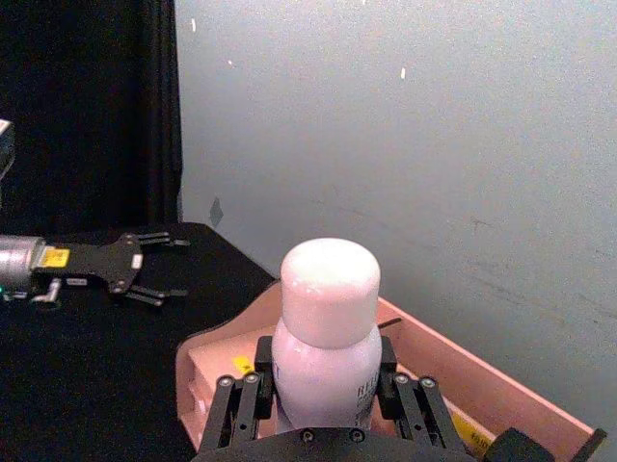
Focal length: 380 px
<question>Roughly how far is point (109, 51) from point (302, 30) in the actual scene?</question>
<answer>Roughly 21.9 in.</answer>
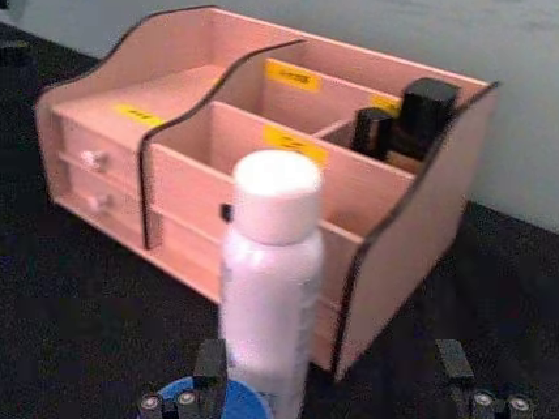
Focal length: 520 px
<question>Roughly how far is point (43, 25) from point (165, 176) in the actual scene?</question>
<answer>Roughly 24.2 in.</answer>
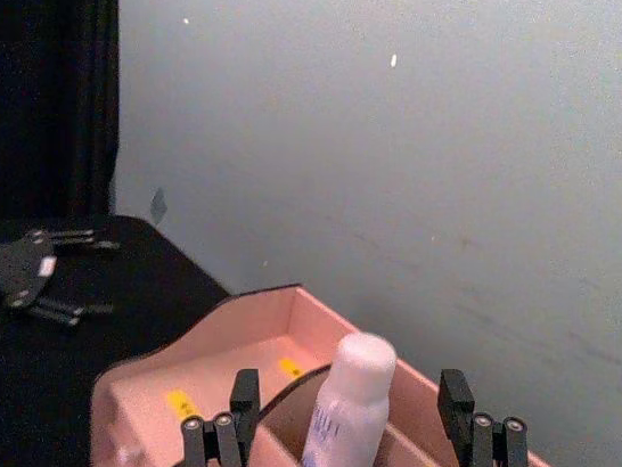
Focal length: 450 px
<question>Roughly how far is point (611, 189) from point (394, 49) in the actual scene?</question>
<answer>Roughly 9.2 in.</answer>
